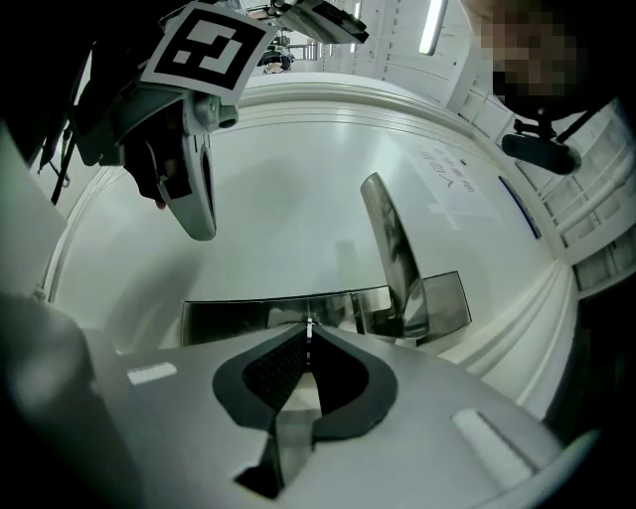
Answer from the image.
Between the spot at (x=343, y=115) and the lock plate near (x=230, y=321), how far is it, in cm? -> Close to 57.7 centimeters.
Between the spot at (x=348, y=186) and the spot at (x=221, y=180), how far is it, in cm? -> Close to 21.4 centimeters.
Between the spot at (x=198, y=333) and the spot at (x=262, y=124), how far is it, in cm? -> Close to 48.4 centimeters.
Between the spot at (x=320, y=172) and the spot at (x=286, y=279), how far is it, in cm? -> Close to 18.0 centimeters.
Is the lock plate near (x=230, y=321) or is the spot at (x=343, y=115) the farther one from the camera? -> The spot at (x=343, y=115) is further away.
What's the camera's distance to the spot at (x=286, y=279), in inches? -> Around 6.0 inches.
